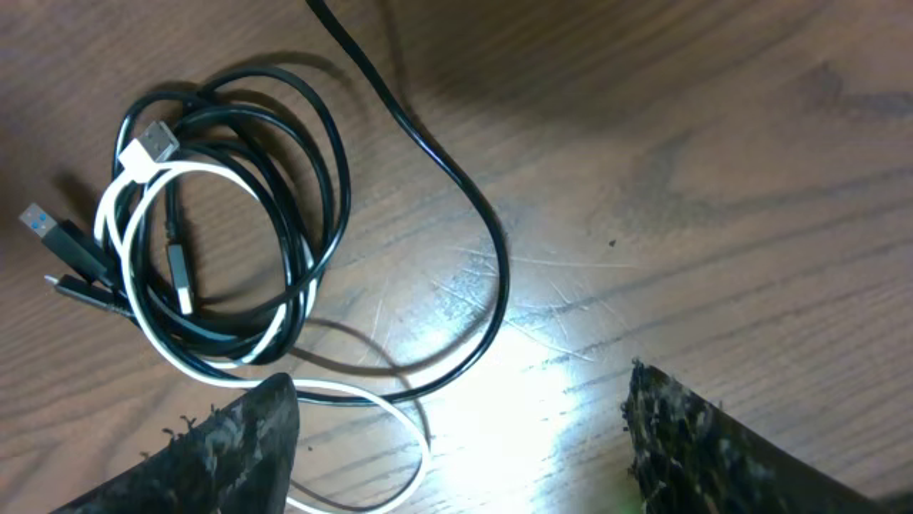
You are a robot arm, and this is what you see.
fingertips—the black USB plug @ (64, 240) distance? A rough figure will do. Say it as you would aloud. twenty centimetres
